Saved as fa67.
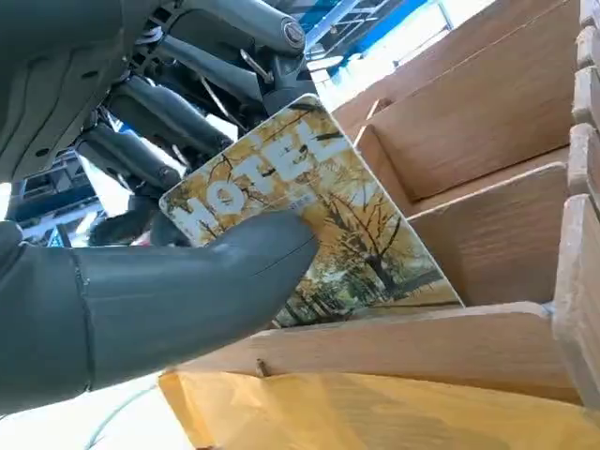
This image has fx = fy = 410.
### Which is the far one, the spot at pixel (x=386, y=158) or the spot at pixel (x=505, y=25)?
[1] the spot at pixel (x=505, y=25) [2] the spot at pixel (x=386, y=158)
[2] the spot at pixel (x=386, y=158)

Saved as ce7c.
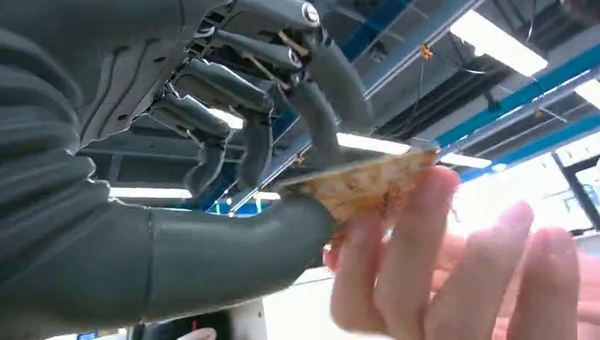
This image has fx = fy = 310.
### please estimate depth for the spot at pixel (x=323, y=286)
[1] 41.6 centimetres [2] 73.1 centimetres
[1] 41.6 centimetres

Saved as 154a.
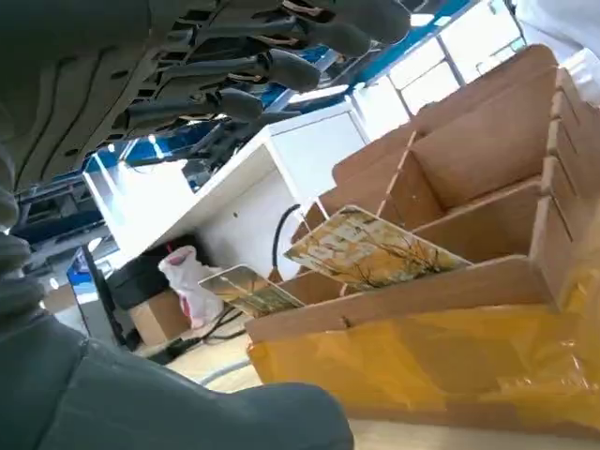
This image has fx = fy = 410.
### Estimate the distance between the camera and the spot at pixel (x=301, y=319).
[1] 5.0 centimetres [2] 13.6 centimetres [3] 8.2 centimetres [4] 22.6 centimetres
[4] 22.6 centimetres

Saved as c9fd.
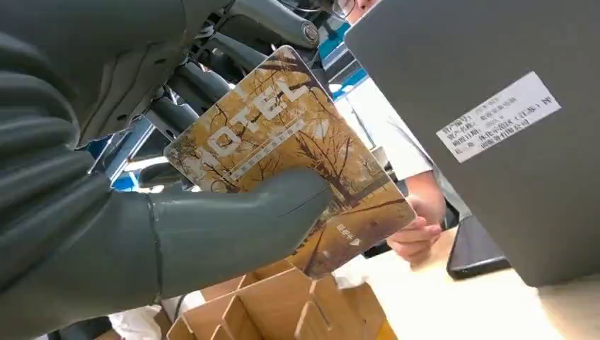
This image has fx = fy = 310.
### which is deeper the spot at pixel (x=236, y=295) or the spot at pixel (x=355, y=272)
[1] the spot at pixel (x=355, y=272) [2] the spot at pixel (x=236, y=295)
[2] the spot at pixel (x=236, y=295)

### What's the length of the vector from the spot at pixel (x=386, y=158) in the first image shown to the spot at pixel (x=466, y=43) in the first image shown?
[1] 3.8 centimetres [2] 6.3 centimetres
[2] 6.3 centimetres

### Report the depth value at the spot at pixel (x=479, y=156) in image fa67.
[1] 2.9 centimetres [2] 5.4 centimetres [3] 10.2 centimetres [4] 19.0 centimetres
[4] 19.0 centimetres

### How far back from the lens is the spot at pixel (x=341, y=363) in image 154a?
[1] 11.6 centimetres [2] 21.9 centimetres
[2] 21.9 centimetres

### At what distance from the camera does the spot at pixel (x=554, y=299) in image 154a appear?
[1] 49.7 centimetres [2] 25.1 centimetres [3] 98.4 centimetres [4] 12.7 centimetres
[4] 12.7 centimetres

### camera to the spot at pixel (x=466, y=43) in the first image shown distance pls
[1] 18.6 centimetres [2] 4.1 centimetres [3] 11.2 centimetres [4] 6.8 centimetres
[1] 18.6 centimetres

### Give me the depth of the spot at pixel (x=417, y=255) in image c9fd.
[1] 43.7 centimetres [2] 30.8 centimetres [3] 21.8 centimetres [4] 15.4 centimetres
[1] 43.7 centimetres

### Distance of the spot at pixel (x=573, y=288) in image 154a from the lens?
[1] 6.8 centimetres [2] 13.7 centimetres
[2] 13.7 centimetres

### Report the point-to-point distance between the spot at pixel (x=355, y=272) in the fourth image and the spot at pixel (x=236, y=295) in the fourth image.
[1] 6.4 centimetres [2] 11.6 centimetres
[2] 11.6 centimetres

